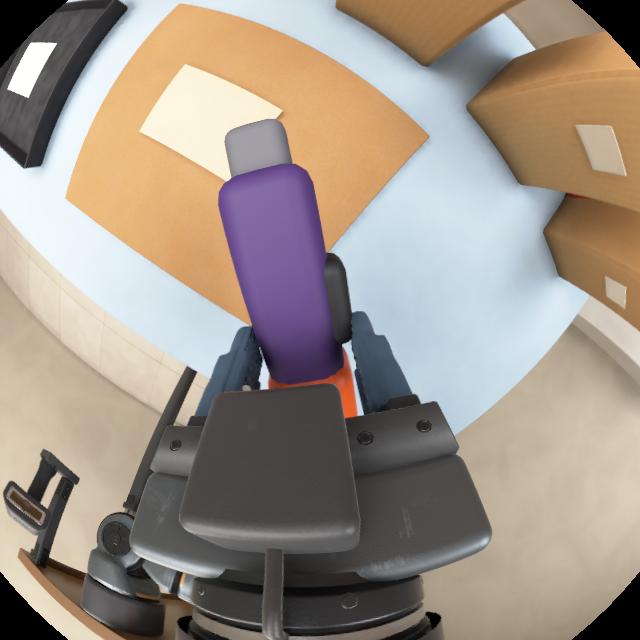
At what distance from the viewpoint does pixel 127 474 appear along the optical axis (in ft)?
3.47

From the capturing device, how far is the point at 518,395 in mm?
1524

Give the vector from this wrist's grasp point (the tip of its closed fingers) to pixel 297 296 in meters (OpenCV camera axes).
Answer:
(-0.001, -0.023, -0.031)

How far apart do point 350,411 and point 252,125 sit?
188 millimetres

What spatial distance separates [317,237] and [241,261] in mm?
40

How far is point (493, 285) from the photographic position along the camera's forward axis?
14.76 inches

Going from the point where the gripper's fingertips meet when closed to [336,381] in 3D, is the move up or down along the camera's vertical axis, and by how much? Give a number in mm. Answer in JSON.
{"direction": "down", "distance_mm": 28}

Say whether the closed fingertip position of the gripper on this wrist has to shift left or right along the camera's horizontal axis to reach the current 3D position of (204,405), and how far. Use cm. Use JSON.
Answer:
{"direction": "left", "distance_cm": 3.9}

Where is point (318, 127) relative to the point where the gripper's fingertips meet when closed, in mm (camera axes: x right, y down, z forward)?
(9, -257, 89)

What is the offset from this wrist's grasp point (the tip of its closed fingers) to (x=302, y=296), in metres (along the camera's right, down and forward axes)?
(0.001, -0.023, -0.031)

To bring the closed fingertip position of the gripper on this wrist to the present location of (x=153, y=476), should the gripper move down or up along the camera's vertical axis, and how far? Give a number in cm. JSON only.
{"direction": "down", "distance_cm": 3.7}

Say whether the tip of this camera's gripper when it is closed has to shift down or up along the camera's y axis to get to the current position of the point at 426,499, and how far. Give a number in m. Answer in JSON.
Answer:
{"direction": "down", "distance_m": 0.031}

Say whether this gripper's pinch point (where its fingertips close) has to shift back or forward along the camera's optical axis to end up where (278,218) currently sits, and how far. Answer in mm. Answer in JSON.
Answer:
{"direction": "back", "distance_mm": 49}

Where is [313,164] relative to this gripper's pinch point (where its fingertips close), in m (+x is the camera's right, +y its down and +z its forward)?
(0.002, -0.211, 0.114)

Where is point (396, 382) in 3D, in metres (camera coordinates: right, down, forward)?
(0.031, 0.025, 0.093)

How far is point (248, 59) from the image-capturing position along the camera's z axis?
18.3 centimetres

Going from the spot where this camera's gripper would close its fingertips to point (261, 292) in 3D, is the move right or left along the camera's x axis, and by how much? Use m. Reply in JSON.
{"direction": "left", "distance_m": 0.020}

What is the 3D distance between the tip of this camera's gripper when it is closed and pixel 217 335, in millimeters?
290

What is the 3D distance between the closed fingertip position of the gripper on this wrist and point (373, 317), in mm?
257
